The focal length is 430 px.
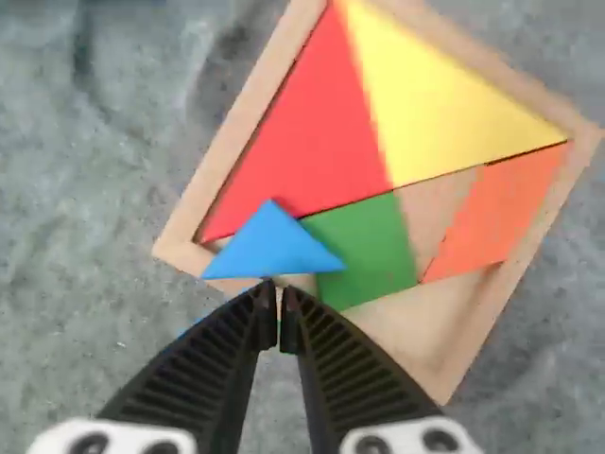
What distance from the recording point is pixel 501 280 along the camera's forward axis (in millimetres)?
158

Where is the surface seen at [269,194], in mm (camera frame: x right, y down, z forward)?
(-14, -11, 144)

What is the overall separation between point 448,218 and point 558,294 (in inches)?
2.44

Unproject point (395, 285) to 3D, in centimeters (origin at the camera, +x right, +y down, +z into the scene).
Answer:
(2.9, 2.0, 15.1)

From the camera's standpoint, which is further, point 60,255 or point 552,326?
point 552,326

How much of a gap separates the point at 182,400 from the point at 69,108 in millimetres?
109

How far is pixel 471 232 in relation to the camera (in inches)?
6.05

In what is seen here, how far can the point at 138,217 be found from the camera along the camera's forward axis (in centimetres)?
14.8

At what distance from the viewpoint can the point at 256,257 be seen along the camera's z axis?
0.14 metres

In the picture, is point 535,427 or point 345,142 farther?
point 535,427

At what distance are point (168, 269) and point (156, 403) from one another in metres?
0.07

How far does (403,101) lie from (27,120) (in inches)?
4.94

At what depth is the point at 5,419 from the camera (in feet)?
0.48

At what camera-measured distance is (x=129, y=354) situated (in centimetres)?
15.1

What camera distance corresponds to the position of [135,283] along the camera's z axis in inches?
5.87

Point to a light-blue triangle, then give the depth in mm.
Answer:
[268,248], 142 mm

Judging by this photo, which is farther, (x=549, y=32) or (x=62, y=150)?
(x=549, y=32)

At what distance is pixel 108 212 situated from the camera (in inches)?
5.75
